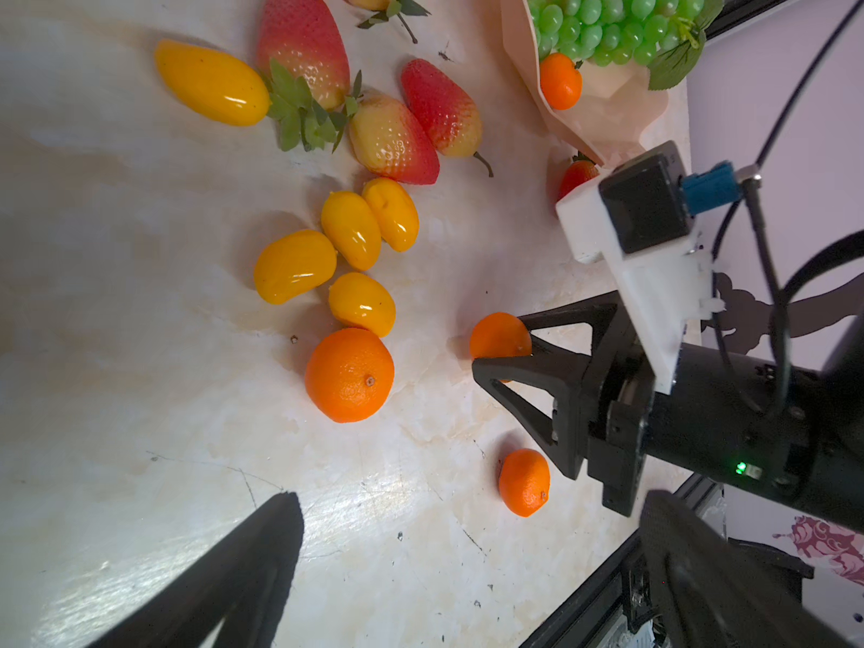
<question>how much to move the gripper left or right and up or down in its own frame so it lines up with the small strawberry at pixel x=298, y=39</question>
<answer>Left: 72 millimetres; up: 116 millimetres.</answer>
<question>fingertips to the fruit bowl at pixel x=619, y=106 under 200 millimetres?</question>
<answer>No.</answer>
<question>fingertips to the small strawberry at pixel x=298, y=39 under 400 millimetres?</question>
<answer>Yes.</answer>
